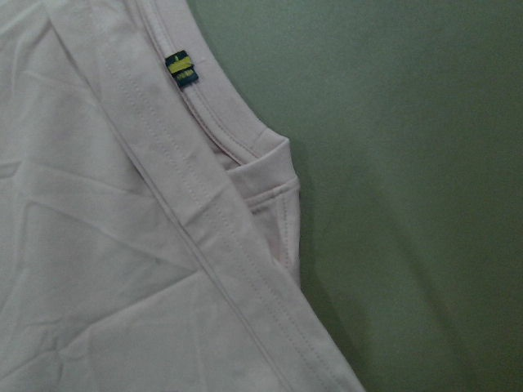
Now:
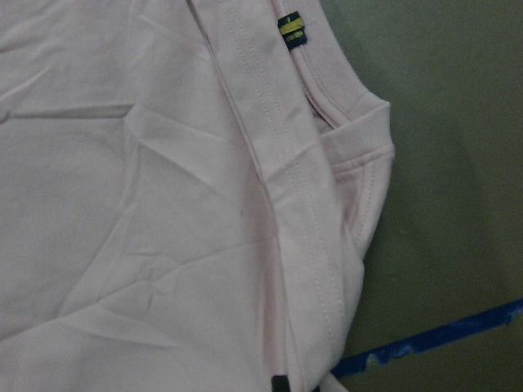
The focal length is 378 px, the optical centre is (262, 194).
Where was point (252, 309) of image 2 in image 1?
out of view
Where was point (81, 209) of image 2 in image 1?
out of view
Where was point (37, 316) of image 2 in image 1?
out of view
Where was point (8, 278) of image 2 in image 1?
out of view
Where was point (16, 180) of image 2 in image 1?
out of view
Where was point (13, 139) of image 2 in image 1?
out of view
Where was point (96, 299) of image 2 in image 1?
out of view
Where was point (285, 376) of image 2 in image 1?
out of view
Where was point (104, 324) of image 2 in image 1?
out of view
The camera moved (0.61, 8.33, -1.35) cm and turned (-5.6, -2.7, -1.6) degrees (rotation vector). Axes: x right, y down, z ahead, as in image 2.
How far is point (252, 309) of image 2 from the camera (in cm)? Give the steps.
In image 1: out of view, so can't triangulate
Depth by eye ~ 19.7 cm
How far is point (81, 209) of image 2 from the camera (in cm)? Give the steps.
In image 1: out of view, so can't triangulate
Depth by eye ~ 21.9 cm
